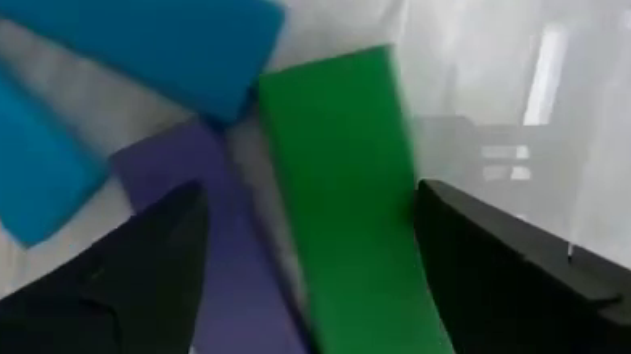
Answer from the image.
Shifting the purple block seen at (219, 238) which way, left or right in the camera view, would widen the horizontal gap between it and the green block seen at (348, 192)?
Left.

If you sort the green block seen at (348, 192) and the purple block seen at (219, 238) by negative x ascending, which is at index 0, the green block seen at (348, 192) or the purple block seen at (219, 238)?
The green block.

